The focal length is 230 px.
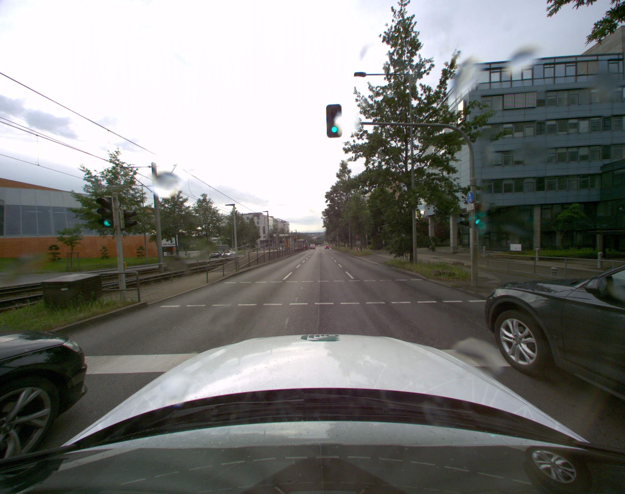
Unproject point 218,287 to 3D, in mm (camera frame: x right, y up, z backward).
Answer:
(-3860, -1634, -9157)

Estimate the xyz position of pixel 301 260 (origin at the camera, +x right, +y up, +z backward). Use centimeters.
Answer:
(-168, -164, -2555)

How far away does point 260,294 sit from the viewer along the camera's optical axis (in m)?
7.67

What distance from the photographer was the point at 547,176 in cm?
2866

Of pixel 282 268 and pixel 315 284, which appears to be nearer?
pixel 315 284

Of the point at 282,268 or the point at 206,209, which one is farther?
the point at 206,209

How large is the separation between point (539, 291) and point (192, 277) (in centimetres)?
1343

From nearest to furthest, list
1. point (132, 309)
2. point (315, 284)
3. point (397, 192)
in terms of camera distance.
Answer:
point (132, 309), point (315, 284), point (397, 192)

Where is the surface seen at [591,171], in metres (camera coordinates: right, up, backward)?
(33.10, 8.87, -28.21)

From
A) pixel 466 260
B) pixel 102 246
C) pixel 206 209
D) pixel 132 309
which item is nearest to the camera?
pixel 132 309

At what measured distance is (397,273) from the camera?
12.4 m

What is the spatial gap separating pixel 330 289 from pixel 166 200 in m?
41.8

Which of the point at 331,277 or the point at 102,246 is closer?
the point at 331,277

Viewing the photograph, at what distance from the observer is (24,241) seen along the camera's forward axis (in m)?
33.8

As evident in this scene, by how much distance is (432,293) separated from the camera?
7322mm

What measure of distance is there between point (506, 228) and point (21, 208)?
69.5m

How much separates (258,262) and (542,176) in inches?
1384

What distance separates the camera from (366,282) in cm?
969

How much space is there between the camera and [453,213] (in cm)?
1444

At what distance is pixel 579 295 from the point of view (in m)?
2.16

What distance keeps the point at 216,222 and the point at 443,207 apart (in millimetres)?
48775

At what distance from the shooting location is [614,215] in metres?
27.3

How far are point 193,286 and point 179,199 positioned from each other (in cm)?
3904
